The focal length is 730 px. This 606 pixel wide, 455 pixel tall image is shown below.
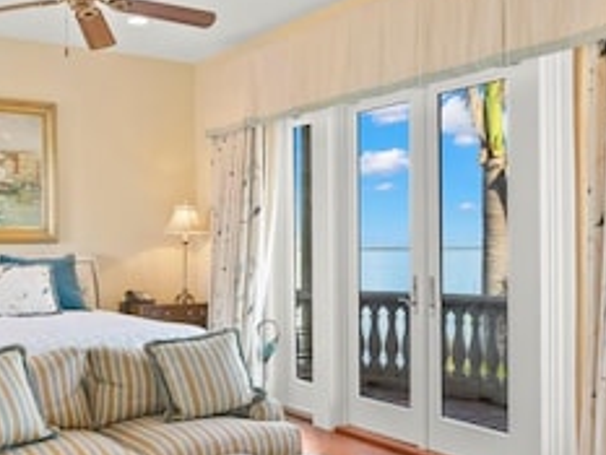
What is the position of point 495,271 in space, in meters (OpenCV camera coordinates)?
(1.06, 0.25, 4.07)

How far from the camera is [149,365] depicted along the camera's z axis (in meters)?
3.35

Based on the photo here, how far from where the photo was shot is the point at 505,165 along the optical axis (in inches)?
156

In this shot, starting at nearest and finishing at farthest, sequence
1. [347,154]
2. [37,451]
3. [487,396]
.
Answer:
1. [37,451]
2. [487,396]
3. [347,154]

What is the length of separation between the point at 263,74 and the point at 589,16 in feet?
8.87

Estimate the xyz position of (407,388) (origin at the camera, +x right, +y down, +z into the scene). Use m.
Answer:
(0.66, 1.03, 4.65)

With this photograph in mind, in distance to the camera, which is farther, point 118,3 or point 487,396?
point 487,396

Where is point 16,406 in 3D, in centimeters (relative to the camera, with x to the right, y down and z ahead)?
(-109, 68, 274)

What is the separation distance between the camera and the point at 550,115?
11.9ft

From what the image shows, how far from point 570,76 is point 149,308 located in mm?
3648

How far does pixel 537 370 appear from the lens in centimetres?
364

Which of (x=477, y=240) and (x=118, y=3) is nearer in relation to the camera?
(x=118, y=3)

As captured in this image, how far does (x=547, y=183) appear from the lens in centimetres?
364

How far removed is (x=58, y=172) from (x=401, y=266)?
289cm

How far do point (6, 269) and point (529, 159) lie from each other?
3.46m

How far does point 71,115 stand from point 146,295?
161 cm

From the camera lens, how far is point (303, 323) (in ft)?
17.7

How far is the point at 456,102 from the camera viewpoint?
4303 millimetres

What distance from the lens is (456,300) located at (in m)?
4.29

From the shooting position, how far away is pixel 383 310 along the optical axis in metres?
4.82

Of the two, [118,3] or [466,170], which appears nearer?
[118,3]

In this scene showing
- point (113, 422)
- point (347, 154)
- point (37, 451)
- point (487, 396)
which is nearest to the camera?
point (37, 451)

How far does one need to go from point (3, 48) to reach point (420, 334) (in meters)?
3.78
